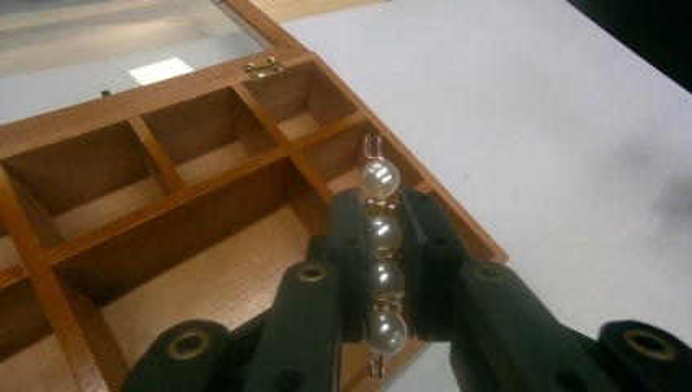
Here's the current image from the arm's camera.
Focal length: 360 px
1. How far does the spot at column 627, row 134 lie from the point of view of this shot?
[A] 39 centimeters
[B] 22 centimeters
[A] 39 centimeters
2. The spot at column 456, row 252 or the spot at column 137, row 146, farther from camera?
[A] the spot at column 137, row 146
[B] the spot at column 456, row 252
[A] the spot at column 137, row 146
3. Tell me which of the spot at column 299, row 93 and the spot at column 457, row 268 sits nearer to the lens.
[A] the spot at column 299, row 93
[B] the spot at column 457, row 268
[B] the spot at column 457, row 268
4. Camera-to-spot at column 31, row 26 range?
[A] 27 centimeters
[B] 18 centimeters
[A] 27 centimeters
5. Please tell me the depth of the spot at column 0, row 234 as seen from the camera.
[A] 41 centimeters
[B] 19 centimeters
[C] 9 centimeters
[B] 19 centimeters
